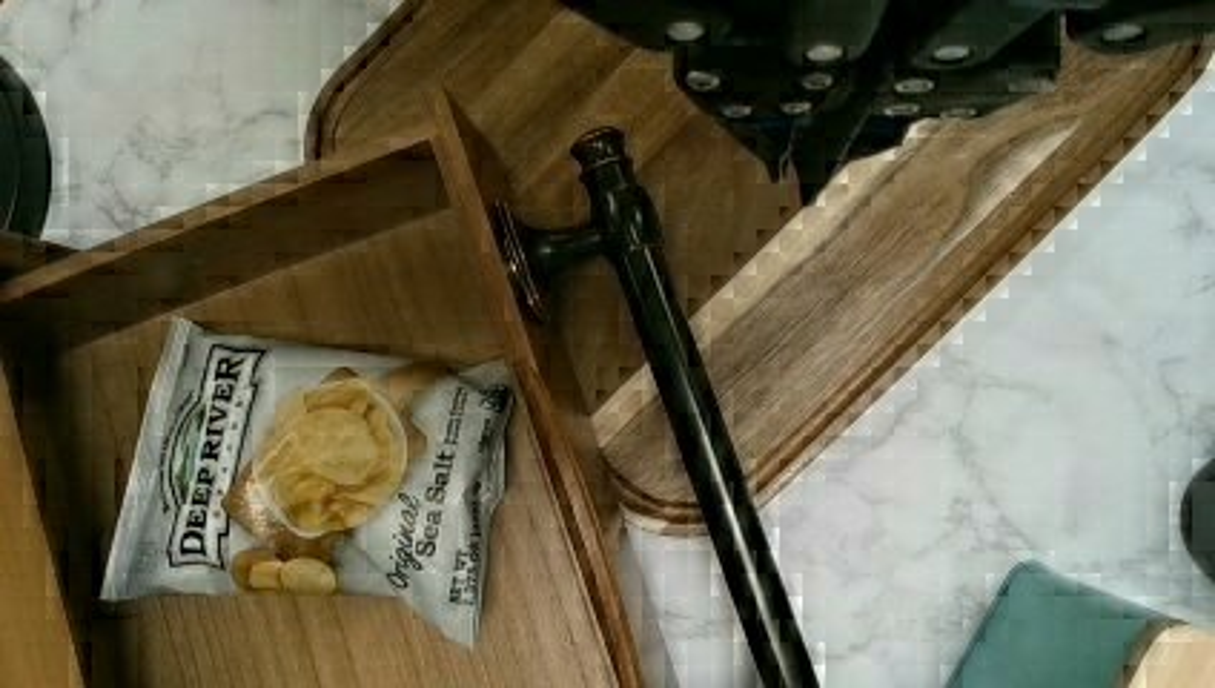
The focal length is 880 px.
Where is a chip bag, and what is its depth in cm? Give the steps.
Location: (313, 485)
Edges: (137, 458), (495, 506)
Size in pixels = √((495 − 137)² + (506 − 458)²) = 361 px
Physical size ≈ 17.3 cm
Depth = focal length × physical size ÷ size in pixels = 880 × 17.3 ÷ 361 = 42.2 cm
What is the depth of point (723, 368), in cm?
43.3
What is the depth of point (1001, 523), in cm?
42.6
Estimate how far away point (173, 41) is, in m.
0.484
